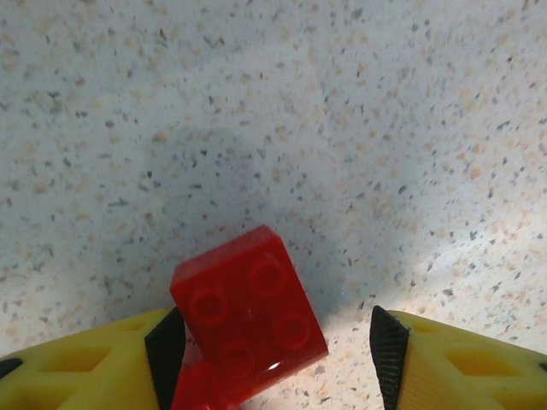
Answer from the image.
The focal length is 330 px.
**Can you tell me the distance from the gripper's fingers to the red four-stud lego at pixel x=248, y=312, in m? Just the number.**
0.012

